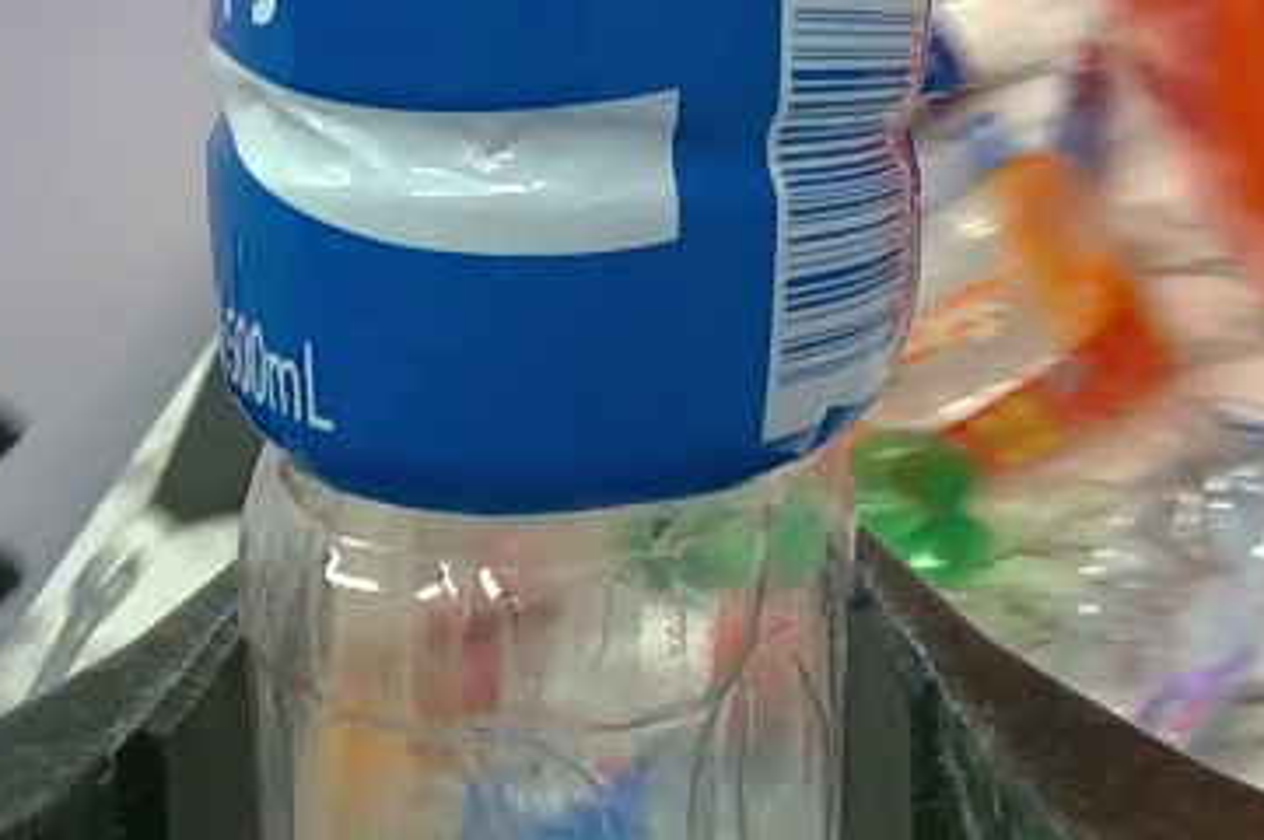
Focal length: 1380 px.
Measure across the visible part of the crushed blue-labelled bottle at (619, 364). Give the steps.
Physical size: about 5.0 cm
Edge pixels: (221, 331), (880, 386)
Apparent size = sqrt((880 - 221)^2 + (386 - 331)^2) = 661 px
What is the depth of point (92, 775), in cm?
8.3
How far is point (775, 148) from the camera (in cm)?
9.2
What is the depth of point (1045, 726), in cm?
8.8
